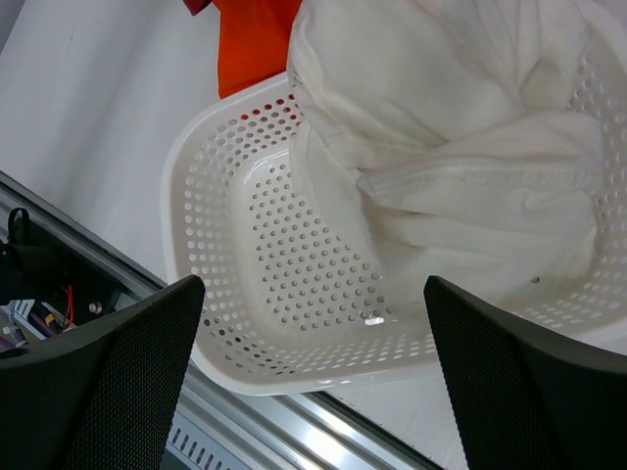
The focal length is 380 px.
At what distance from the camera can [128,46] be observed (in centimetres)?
48.4

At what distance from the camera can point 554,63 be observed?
273 millimetres

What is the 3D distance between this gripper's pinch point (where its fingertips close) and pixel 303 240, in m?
0.218

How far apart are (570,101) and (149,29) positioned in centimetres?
47.3

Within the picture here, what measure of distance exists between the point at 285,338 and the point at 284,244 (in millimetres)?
89

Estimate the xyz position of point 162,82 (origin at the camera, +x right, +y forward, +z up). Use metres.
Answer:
(-0.187, 0.458, 0.187)

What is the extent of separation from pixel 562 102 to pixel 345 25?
17.4 centimetres

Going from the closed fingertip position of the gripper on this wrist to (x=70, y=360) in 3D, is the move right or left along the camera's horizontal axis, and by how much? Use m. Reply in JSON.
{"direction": "left", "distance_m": 0.046}

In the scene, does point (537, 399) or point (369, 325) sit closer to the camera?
point (537, 399)

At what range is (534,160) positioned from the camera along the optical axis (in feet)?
0.676

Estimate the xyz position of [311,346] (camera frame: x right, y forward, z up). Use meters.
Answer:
(-0.006, 0.343, -0.097)

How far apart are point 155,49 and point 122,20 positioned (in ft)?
0.256

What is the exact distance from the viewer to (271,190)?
0.385 meters

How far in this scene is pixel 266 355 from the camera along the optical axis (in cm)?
32.7

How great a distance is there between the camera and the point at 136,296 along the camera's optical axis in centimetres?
42.8

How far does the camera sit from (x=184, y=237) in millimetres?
330

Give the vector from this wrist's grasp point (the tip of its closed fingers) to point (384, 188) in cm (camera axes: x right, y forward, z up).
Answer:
(4.1, 7.8, 4.6)

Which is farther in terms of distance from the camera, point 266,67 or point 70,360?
point 266,67

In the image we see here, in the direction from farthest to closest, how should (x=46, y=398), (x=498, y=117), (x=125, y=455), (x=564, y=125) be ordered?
(x=498, y=117), (x=564, y=125), (x=125, y=455), (x=46, y=398)

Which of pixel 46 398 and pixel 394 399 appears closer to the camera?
pixel 46 398

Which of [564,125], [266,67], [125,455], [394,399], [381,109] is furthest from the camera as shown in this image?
[266,67]

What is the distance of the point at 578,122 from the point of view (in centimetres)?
20.7

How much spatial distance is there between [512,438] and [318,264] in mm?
279

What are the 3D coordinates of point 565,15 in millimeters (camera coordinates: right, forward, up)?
(163, 250, 147)

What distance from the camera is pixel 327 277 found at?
355mm

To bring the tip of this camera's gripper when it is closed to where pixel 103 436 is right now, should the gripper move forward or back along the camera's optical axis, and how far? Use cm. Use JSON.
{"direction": "back", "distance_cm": 6.7}

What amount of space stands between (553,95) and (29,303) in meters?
0.606
